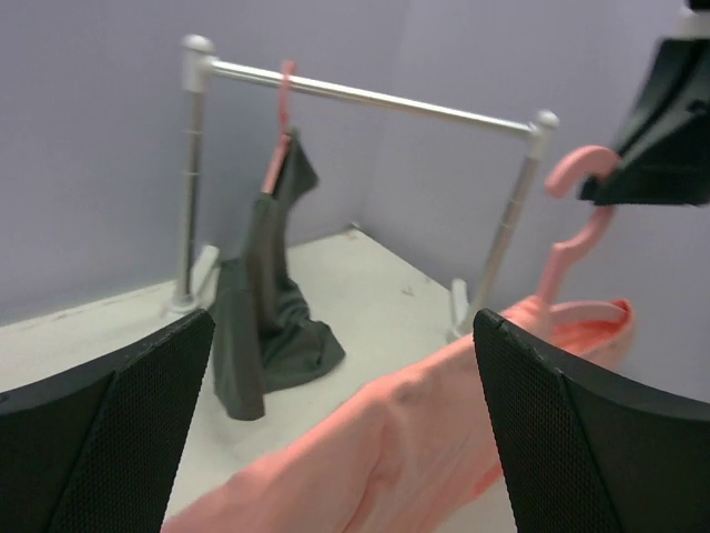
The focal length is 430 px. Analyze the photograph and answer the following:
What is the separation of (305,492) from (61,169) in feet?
2.058

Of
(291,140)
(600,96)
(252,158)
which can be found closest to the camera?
(291,140)

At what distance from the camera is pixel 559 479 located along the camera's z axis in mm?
87

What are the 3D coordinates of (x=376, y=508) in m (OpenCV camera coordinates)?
(0.009, 0.147, 0.266)

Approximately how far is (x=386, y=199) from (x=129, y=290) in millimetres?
630

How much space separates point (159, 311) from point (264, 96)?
16.66 inches

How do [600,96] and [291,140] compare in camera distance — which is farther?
[600,96]

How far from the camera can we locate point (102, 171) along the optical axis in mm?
656

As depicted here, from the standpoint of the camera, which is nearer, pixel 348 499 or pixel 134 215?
pixel 348 499

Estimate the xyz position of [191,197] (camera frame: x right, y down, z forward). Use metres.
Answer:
(-0.244, -0.104, 0.616)

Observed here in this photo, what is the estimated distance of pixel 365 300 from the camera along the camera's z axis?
87.4cm

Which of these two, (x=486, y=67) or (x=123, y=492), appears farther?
(x=486, y=67)

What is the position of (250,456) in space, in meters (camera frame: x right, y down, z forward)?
(-0.140, 0.235, 0.540)

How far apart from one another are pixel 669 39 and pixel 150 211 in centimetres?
73.3

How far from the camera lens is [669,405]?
0.064m

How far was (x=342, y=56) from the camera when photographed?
0.861 meters

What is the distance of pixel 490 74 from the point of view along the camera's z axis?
2.759 feet

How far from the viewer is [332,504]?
0.237m

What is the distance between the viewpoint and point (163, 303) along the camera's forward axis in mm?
737

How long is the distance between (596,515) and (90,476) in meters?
0.094

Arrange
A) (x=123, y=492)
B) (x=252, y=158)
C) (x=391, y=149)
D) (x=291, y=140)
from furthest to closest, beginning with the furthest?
(x=391, y=149) > (x=252, y=158) > (x=291, y=140) > (x=123, y=492)

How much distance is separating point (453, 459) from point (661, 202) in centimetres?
22.2

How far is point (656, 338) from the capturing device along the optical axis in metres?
0.750
